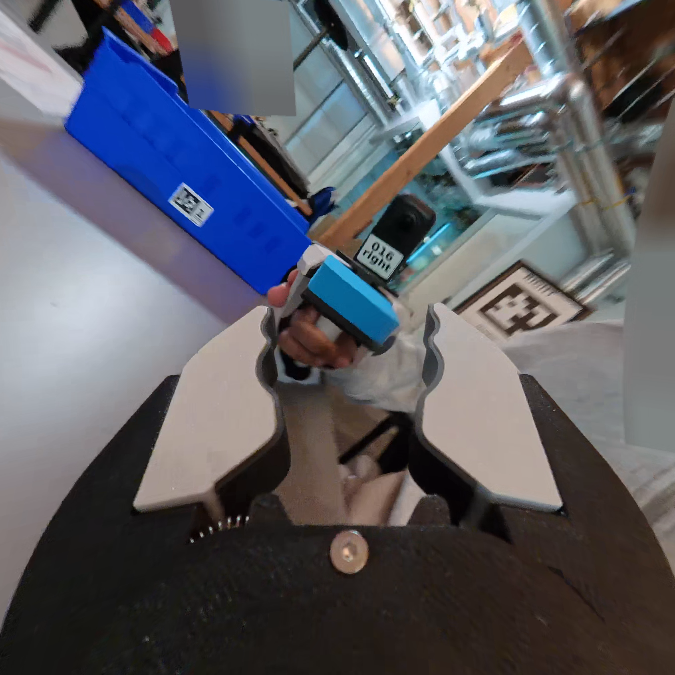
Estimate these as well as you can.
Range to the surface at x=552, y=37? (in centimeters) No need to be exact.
~200 cm
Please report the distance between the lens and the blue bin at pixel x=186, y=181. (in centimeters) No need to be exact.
~37 cm
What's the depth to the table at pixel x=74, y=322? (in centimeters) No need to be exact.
~19 cm
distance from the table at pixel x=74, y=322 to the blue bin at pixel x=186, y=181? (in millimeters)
~251 mm
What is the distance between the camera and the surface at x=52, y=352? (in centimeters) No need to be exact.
~16 cm
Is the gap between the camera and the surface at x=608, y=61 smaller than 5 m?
Yes
